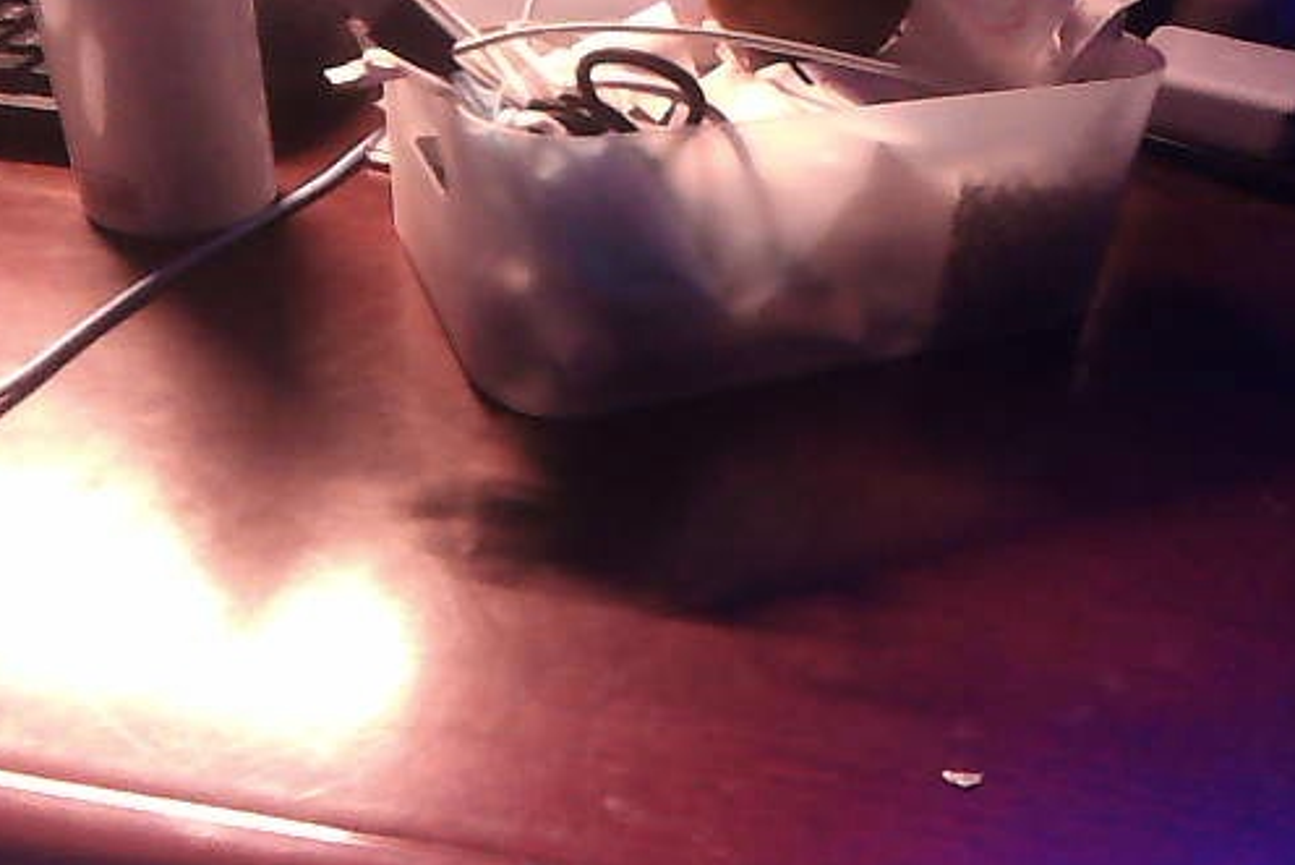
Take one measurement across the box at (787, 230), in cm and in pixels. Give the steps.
Physical span ≈ 22.4 cm
Endpoints: (409, 252), (1115, 211)
Span in the image = √((1115 − 409)² + (252 − 211)²) = 707 px
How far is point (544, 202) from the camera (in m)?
0.296
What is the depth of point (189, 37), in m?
0.370
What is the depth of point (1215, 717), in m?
0.262
